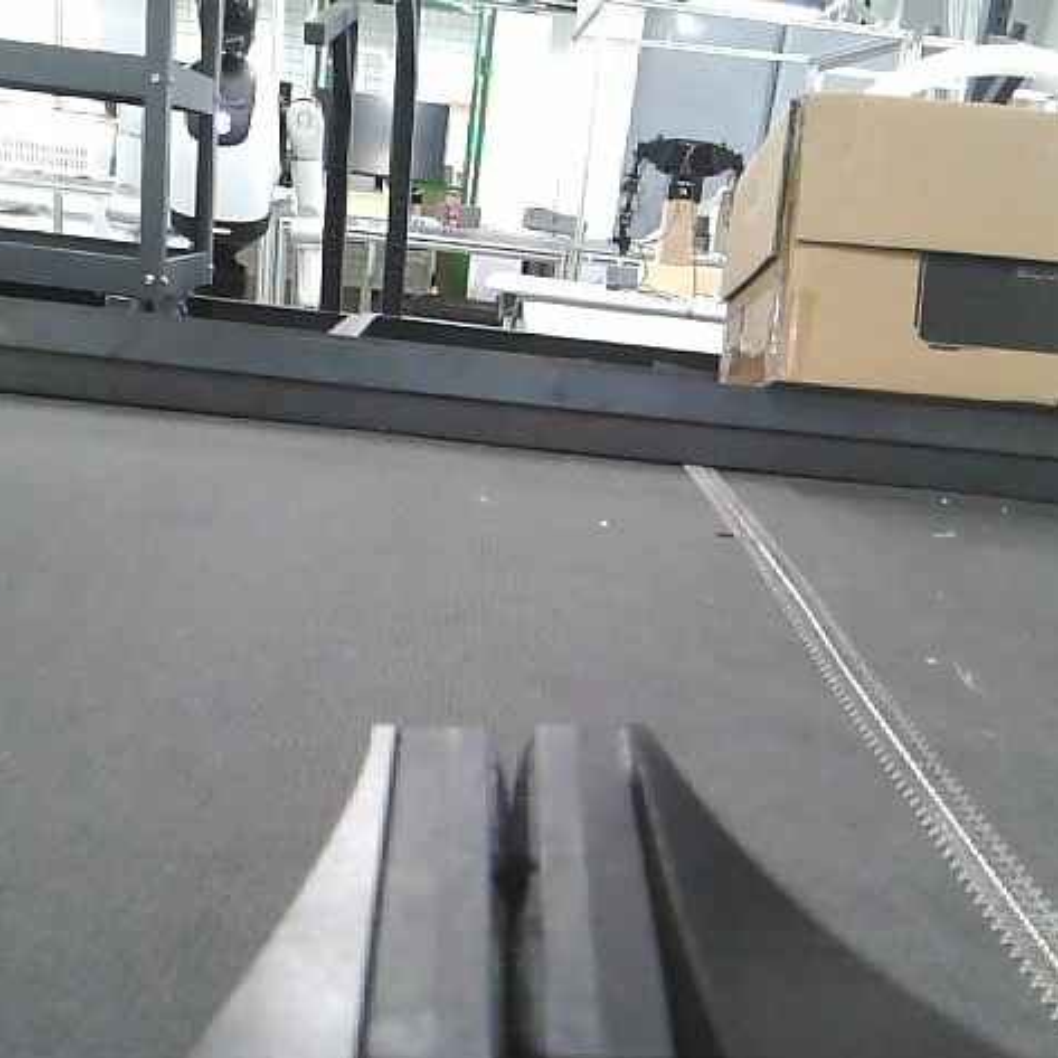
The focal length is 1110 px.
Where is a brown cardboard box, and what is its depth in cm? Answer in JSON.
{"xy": [929, 247], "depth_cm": 90.9}
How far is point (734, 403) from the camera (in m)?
0.948
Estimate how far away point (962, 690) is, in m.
0.560
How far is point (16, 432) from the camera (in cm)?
84.2
